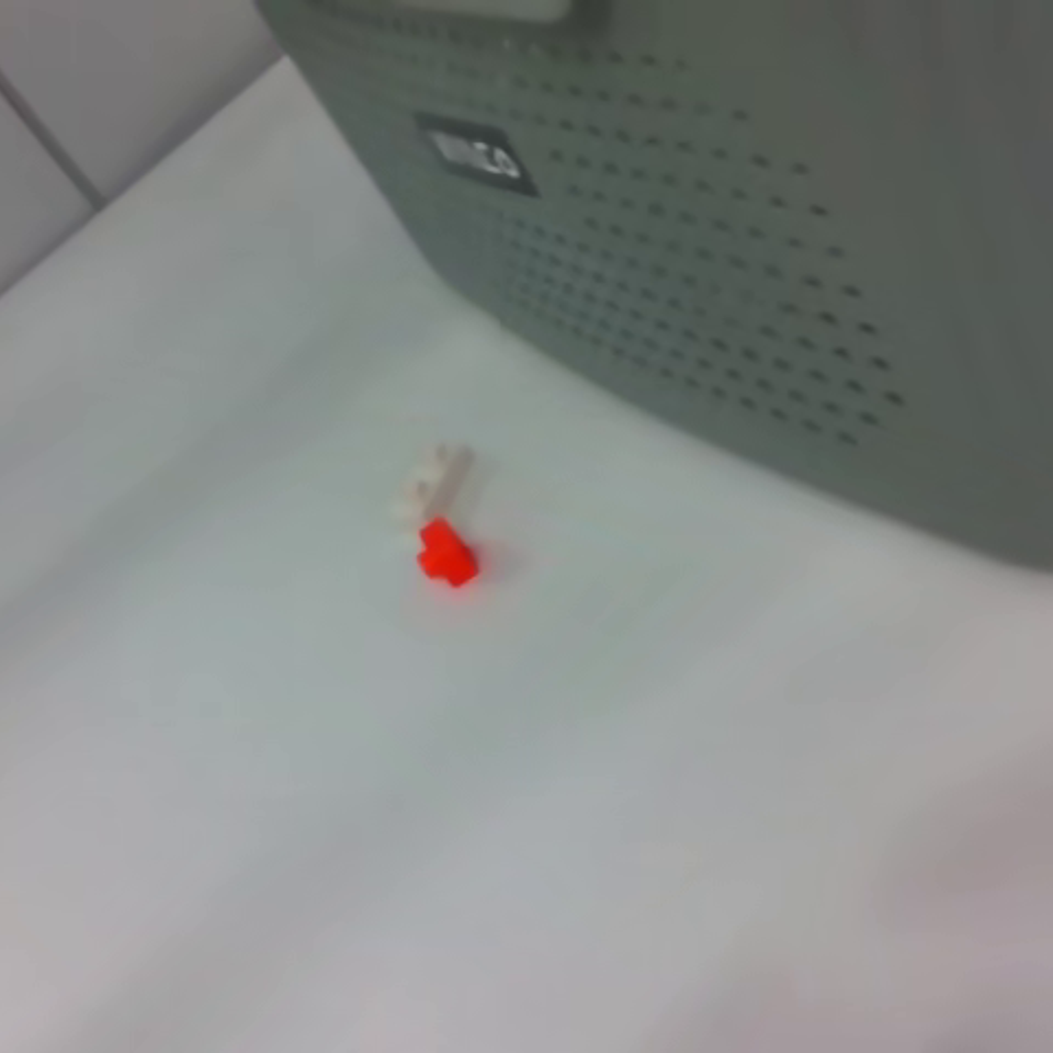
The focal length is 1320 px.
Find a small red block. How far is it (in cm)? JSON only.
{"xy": [444, 551], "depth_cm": 40.5}
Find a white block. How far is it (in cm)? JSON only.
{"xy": [439, 472], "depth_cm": 44.1}
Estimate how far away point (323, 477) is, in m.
0.489
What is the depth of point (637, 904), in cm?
30.9
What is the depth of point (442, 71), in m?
0.335
